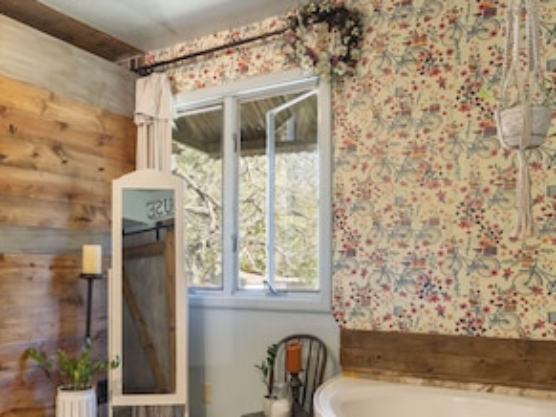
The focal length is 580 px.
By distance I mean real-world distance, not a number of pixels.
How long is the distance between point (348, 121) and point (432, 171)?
557 millimetres

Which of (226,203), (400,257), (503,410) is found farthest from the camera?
(226,203)

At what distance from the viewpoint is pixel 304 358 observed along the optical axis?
3.33 meters

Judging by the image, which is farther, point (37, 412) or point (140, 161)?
point (140, 161)

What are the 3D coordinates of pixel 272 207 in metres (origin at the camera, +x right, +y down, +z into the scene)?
(-0.05, 0.00, 3.67)

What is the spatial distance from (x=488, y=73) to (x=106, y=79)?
2.28 m

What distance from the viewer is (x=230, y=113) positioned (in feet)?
12.5

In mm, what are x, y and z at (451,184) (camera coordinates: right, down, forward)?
(841, -102, 3074)

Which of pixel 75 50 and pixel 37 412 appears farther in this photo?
pixel 75 50

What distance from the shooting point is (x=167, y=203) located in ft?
11.8

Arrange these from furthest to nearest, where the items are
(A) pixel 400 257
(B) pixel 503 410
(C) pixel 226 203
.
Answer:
(C) pixel 226 203, (A) pixel 400 257, (B) pixel 503 410

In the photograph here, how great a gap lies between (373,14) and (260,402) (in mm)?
2288

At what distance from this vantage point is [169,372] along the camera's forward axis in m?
3.43

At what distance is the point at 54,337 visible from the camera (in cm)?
328

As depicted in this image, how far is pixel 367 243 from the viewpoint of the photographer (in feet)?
10.7

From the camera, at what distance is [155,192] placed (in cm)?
361

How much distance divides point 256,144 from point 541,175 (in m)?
1.62

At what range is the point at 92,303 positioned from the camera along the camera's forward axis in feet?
11.7

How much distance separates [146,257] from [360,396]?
156 centimetres

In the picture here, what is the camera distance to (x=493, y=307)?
2.93 meters

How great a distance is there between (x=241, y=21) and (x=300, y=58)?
0.52 m

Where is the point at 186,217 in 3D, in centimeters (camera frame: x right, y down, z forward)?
(-60, 6, 375)

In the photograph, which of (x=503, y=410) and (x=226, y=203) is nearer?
(x=503, y=410)
